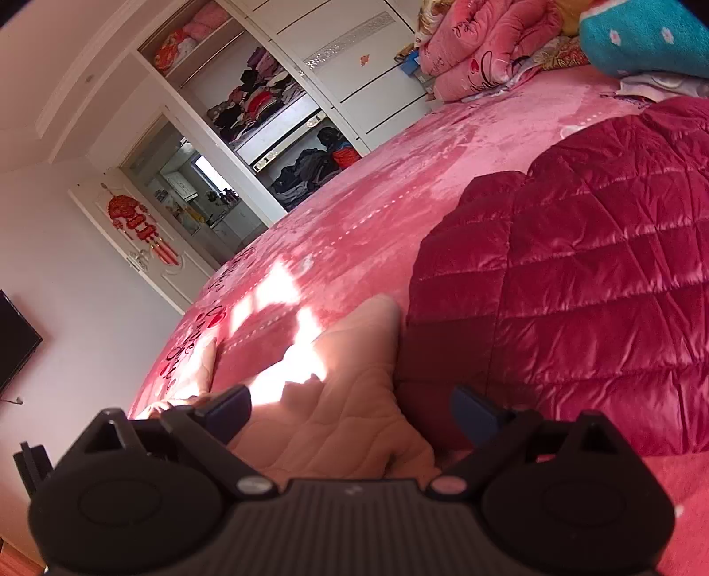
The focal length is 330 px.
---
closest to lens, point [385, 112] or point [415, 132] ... point [415, 132]
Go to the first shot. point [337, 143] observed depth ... 2.2 m
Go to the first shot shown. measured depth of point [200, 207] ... 3.8 m
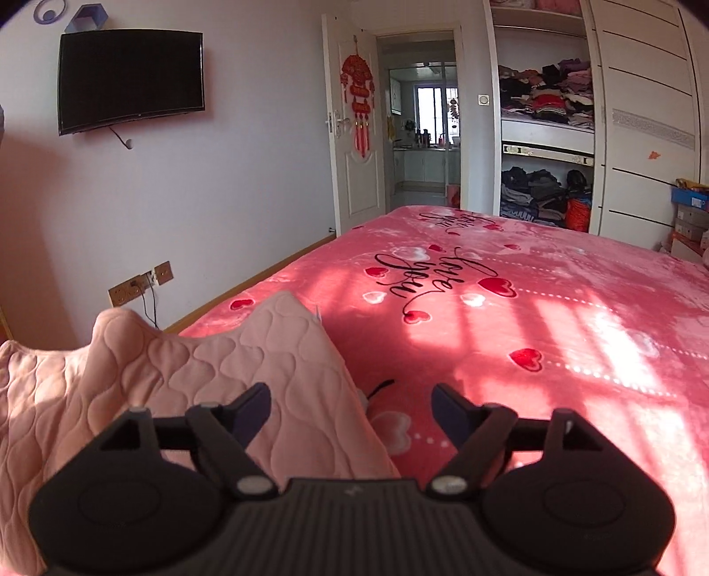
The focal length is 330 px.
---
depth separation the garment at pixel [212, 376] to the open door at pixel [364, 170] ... 2.1 m
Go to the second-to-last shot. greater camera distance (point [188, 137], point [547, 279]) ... point [188, 137]
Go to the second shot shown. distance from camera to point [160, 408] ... 0.2 m
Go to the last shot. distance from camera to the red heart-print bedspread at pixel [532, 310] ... 0.5 m
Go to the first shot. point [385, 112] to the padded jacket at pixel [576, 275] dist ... 2.3 m
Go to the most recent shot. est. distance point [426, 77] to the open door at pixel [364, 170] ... 1.5 m
